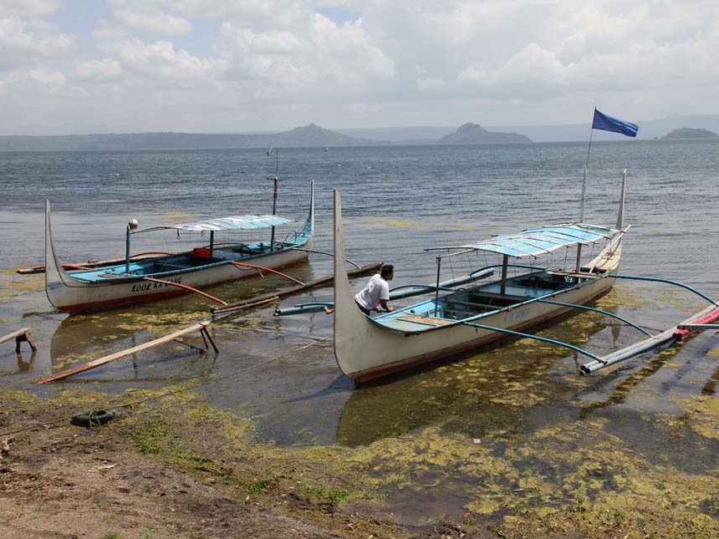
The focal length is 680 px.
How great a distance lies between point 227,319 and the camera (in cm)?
1553

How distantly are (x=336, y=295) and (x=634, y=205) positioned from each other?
3498 cm

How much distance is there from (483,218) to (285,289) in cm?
1943

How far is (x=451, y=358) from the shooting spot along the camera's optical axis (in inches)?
499

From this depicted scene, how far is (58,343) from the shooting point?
44.9 feet

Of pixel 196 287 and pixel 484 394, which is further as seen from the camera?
pixel 196 287

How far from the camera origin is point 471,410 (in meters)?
10.4

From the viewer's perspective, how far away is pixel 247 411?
10.2m

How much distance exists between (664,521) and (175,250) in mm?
24051

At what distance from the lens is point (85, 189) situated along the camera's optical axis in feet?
199

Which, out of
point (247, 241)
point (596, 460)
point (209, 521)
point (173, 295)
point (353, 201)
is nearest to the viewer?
point (209, 521)

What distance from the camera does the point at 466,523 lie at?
23.4 ft

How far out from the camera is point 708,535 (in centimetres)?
702

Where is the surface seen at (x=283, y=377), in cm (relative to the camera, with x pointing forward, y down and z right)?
(1170, 187, -133)

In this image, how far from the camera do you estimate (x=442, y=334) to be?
12.1 meters

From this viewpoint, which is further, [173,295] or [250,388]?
[173,295]

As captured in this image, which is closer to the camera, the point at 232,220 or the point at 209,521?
the point at 209,521

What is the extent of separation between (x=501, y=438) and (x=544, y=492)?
153 centimetres

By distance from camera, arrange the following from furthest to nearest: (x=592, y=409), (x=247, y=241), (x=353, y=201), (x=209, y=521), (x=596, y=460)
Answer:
(x=353, y=201) > (x=247, y=241) > (x=592, y=409) > (x=596, y=460) > (x=209, y=521)

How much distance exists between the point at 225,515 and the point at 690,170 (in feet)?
258

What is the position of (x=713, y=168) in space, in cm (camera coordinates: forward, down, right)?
(7648, -1130, 3955)

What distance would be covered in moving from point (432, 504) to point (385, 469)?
997mm

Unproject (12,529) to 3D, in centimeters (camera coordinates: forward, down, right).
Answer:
(598, 232, -310)
